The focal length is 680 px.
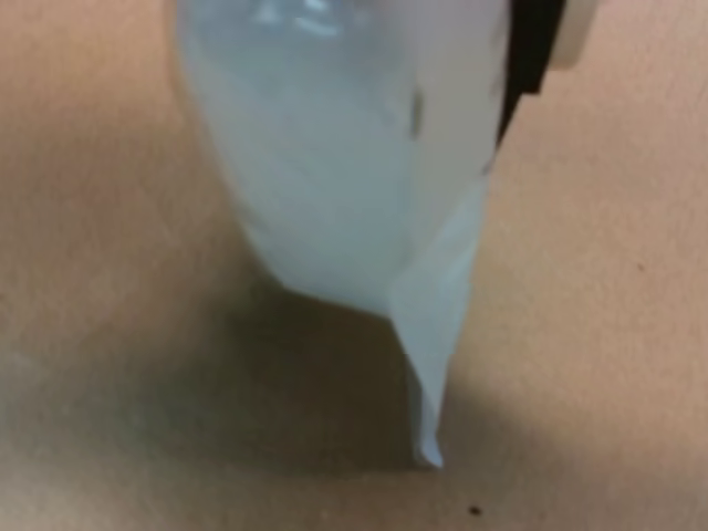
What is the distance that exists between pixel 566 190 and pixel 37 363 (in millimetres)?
100

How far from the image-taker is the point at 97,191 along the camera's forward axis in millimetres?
120

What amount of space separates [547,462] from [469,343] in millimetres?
22

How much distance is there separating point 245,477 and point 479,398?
0.127 ft

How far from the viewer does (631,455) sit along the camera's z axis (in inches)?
4.30

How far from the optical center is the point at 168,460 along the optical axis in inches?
3.86

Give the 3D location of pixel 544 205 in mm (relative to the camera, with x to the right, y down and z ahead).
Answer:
(37, -12, 134)

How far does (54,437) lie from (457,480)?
0.058 metres

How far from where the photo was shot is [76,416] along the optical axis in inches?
3.92

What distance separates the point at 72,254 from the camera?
11.3 cm

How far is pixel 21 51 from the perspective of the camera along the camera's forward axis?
13.5cm

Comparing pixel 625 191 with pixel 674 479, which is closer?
pixel 674 479

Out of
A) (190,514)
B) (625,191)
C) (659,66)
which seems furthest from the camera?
(659,66)

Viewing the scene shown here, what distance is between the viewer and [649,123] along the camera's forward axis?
0.494 feet

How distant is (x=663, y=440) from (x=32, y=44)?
137 millimetres

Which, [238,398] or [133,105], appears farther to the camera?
[133,105]

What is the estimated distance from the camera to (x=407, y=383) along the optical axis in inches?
4.32

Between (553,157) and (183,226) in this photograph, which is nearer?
(183,226)

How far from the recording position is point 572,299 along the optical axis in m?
0.123

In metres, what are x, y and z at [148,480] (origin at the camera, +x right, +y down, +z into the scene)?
(-0.029, 0.030, 0.096)

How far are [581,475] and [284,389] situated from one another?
48 millimetres

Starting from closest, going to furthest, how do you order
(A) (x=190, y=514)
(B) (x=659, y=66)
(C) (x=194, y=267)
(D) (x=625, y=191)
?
(A) (x=190, y=514) < (C) (x=194, y=267) < (D) (x=625, y=191) < (B) (x=659, y=66)

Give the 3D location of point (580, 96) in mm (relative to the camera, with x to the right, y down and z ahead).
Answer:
(49, -37, 152)
